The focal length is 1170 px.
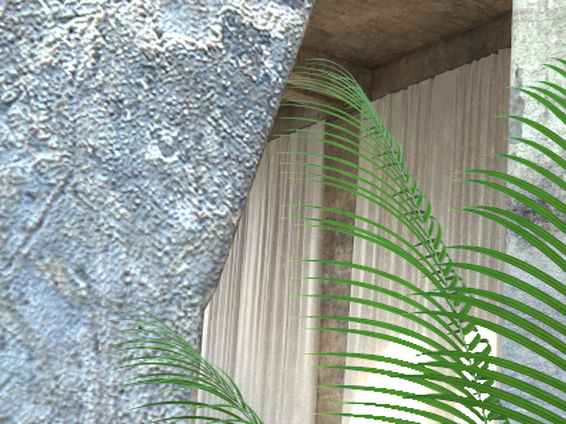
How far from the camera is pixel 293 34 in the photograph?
152 centimetres

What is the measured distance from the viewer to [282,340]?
21.3m

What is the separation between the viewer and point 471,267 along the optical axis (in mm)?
621

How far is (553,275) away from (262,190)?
1915 centimetres

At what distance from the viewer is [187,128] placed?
1400 mm

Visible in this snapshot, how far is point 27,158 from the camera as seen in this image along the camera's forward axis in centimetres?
128

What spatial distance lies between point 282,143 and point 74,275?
21316 millimetres

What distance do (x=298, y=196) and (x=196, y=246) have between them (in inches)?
801

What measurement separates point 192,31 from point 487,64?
17.1m

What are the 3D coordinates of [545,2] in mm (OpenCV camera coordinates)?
(905, -723, 4040)

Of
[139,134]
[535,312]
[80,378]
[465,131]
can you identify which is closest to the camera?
[535,312]

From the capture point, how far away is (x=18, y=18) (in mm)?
1303

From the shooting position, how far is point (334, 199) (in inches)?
830

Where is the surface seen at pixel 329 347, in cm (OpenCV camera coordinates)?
(80, 236, 2030)

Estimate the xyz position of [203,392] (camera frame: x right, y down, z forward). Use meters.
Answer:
(-1.57, 3.58, 23.17)

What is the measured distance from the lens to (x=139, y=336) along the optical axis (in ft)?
4.32

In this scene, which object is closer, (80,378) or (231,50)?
(80,378)

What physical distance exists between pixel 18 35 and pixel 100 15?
0.11 metres

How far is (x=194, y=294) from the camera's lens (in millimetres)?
1366

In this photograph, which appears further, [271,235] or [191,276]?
[271,235]

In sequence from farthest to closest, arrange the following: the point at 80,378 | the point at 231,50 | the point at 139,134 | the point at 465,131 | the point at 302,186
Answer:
the point at 302,186
the point at 465,131
the point at 231,50
the point at 139,134
the point at 80,378

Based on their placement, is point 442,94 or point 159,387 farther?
point 442,94

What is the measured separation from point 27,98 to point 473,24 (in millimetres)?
17943
